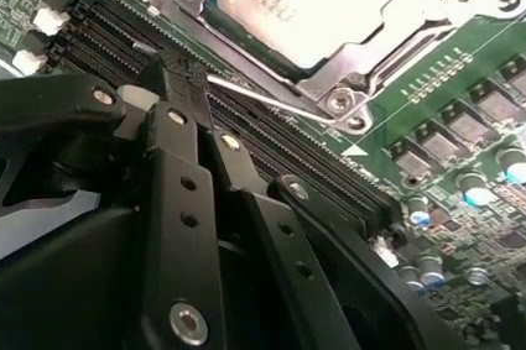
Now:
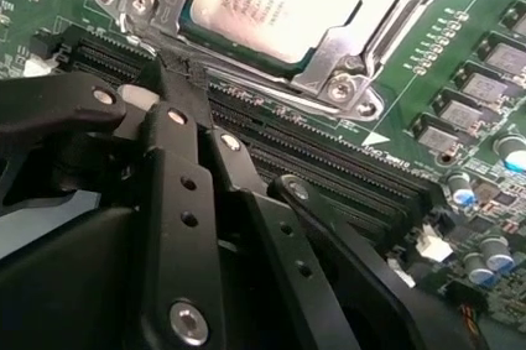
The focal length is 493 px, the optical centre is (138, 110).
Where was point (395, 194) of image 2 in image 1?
[358, 204]
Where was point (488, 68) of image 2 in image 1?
[475, 110]
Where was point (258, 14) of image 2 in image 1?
[283, 14]
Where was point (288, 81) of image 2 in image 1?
[293, 83]
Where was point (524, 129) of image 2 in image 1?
[487, 169]
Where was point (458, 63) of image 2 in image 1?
[450, 100]
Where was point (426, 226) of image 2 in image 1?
[380, 238]
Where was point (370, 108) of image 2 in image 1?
[359, 123]
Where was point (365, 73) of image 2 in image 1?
[366, 91]
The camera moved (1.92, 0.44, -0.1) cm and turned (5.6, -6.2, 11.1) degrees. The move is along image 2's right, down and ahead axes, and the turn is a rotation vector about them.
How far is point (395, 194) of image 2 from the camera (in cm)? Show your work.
In image 1: (358, 204)
Lens distortion: small
Corrected for the turn = (358, 204) rotated by (-5.6, 6.2, -11.1) degrees = (451, 208)
Disparity in x = 451 - 395 = 56 px
Pixels from centre = 451 - 138 = 313 px
Depth = (focal length * move right - pixels from centre * move ahead) / disparity = (493 * 1.92 - 313 * (-0.1)) / 56 = (946.56 - (-31.3)) / 56 = 977.86 / 56 = 17.5 cm
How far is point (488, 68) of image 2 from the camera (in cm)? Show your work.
In image 1: (475, 110)
Lens distortion: small
Corrected for the turn = (475, 110) rotated by (-5.6, 6.2, -11.1) degrees = (557, 84)
Disparity in x = 557 - 488 = 69 px
Pixels from centre = 557 - 138 = 419 px
Depth = (focal length * move right - pixels from centre * move ahead) / disparity = (493 * 1.92 - 419 * (-0.1)) / 69 = (946.56 - (-41.9)) / 69 = 988.46 / 69 = 14.3 cm
